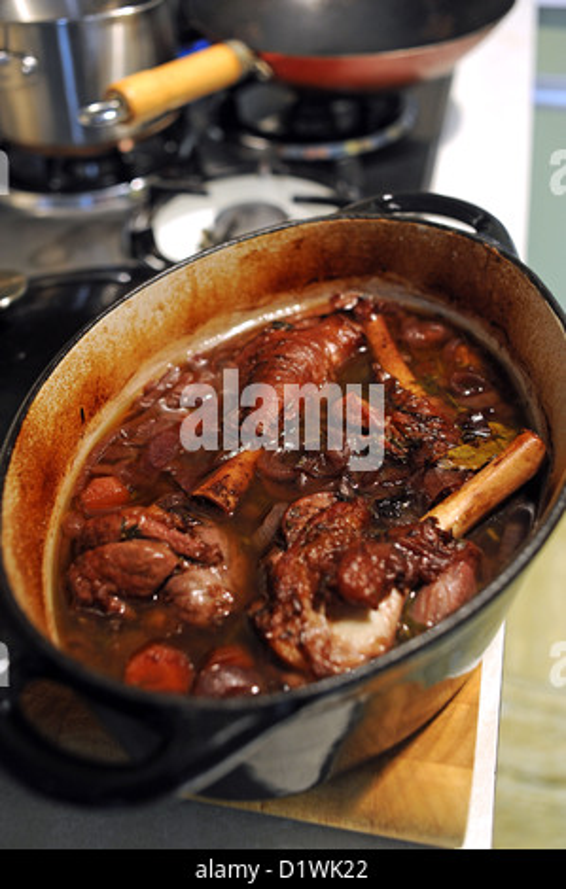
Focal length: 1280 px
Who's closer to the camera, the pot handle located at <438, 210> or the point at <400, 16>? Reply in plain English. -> The pot handle located at <438, 210> is nearer.
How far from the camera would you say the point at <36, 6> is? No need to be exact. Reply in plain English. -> 112 cm.
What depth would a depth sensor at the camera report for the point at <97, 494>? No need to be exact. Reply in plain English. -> Somewhere near 77 cm.
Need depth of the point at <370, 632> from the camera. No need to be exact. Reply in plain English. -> 68 cm, roughly.
